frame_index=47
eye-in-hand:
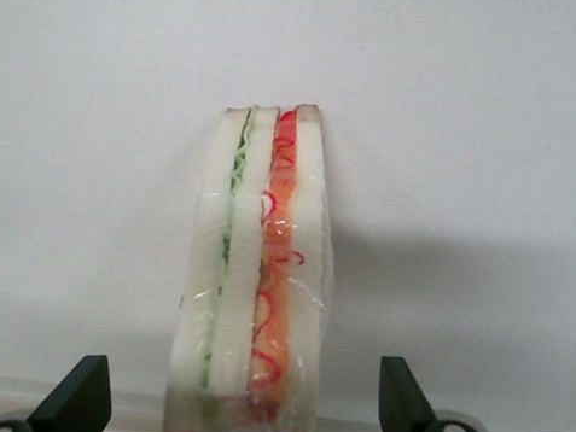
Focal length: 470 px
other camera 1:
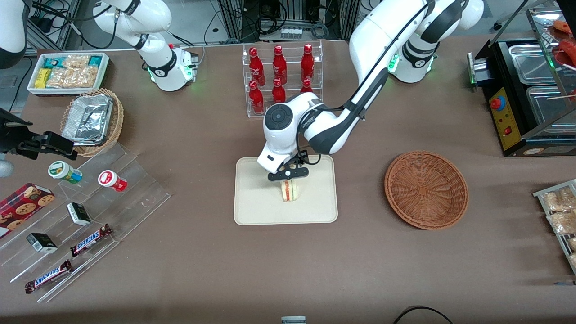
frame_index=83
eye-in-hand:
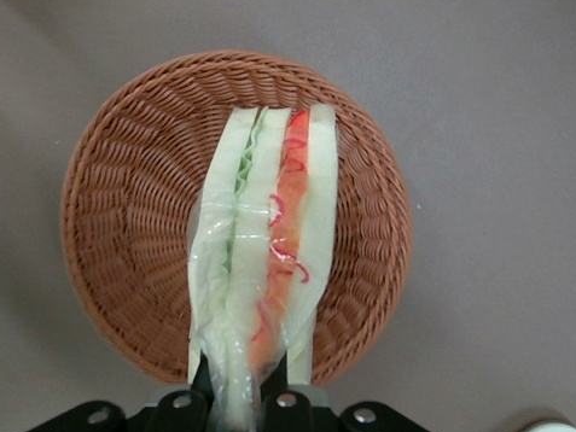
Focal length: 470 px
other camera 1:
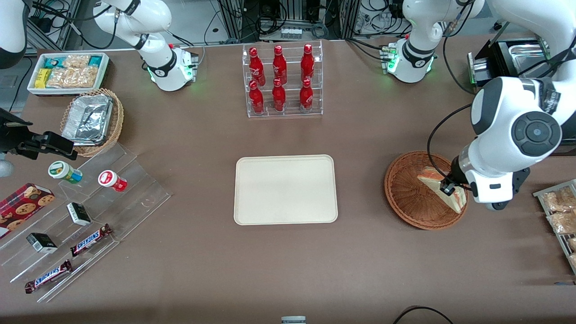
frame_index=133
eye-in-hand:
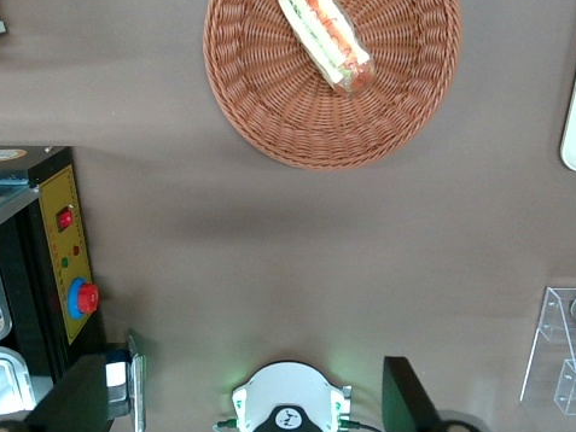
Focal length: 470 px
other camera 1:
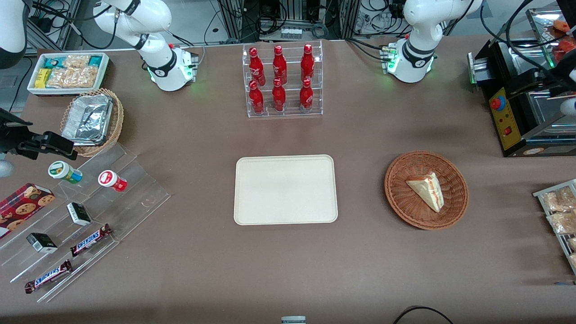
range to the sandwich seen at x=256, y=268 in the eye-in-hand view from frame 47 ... 6.5 in
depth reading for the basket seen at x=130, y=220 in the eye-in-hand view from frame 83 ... 17.0 in
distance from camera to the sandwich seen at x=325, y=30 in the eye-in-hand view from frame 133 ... 20.5 in
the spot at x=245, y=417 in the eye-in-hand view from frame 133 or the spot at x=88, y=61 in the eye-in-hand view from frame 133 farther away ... the spot at x=245, y=417 in the eye-in-hand view from frame 133
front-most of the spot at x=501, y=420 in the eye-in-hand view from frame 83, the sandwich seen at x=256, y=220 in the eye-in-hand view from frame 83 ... the sandwich seen at x=256, y=220 in the eye-in-hand view from frame 83
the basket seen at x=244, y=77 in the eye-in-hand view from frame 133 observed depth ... 23.0 in
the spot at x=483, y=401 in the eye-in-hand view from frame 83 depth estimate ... 17.0 in
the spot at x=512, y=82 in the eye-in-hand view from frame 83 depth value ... 15.2 in
